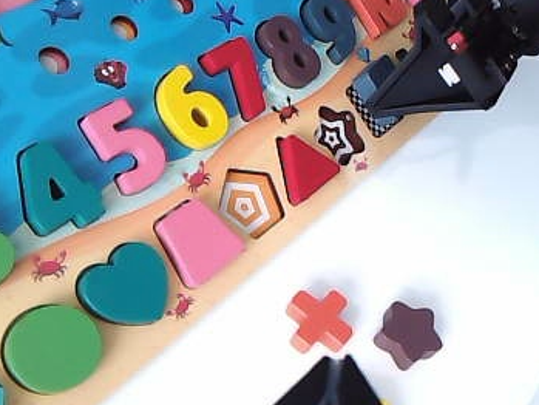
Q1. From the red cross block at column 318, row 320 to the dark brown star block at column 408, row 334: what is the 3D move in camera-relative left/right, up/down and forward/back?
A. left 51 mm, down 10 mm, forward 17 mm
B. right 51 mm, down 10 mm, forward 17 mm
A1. B. right 51 mm, down 10 mm, forward 17 mm

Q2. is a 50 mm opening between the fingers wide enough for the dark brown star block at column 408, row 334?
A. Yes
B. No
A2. A. Yes

